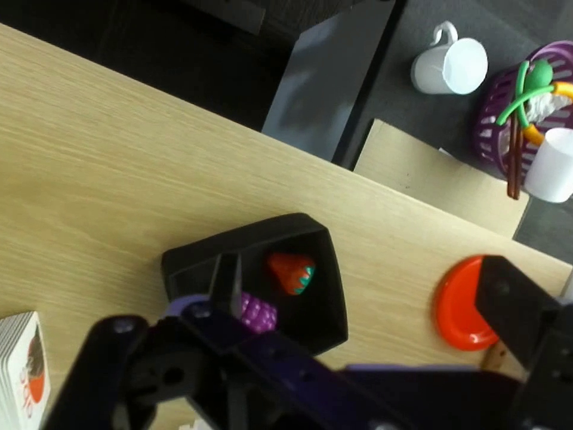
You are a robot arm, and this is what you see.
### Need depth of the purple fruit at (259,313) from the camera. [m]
0.457 metres

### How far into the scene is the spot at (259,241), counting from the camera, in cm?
41.7 centimetres

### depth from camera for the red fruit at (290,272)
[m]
0.455 metres

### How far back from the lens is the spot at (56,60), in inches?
15.2 inches

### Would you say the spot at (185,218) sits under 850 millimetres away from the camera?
yes

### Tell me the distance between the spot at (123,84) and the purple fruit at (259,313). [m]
0.262 metres

